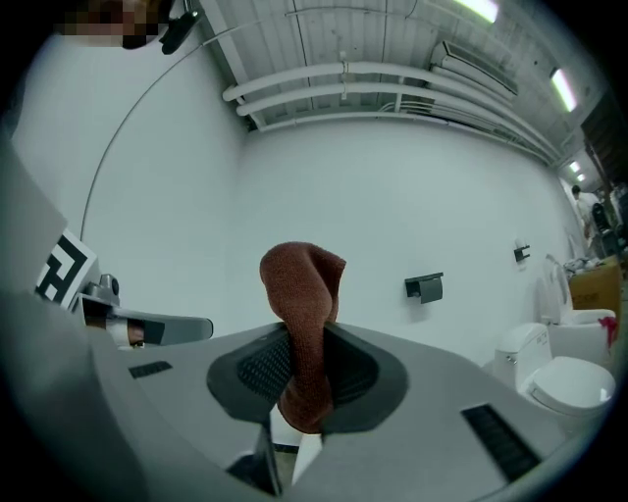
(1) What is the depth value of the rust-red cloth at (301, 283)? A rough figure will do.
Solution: 10 centimeters
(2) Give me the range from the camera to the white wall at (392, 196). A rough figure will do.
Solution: 83 centimeters
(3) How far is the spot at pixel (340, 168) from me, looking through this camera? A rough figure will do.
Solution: 94 centimeters
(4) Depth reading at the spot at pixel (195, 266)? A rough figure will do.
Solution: 64 centimeters
